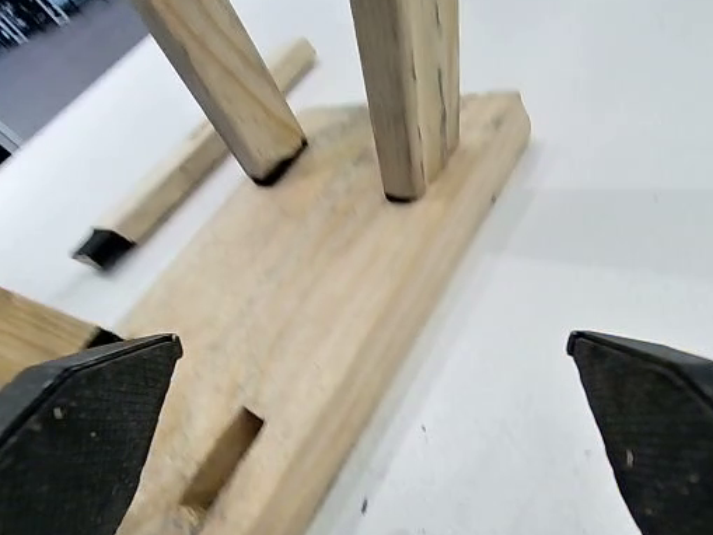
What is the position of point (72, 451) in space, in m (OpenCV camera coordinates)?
(-0.043, 0.028, 0.064)

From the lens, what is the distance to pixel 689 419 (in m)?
0.057

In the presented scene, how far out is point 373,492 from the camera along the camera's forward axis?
130 millimetres

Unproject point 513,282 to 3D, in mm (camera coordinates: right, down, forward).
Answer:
(58, 6, 156)

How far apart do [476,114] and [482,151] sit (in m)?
0.026

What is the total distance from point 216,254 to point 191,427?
0.093 meters

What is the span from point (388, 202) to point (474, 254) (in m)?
0.042

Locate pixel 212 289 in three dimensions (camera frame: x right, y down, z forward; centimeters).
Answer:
(-6.5, 1.0, 19.7)

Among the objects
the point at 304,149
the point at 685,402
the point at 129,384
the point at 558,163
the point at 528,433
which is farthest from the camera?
the point at 304,149

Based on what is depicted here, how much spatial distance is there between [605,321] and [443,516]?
8.0cm

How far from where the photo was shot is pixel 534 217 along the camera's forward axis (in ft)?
0.559

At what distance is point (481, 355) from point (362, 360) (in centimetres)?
4.2

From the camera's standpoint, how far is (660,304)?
0.420 ft

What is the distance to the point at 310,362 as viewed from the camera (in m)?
0.143

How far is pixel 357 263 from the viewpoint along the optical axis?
6.53 inches

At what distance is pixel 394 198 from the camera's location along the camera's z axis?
7.13 inches

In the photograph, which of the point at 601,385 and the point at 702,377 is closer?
the point at 702,377

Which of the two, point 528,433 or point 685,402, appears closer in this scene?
point 685,402

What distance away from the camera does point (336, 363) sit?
0.452ft

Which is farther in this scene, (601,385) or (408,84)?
(408,84)

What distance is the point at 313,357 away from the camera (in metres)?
0.144

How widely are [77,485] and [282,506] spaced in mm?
71

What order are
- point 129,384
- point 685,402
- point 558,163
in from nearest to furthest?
point 685,402 < point 129,384 < point 558,163
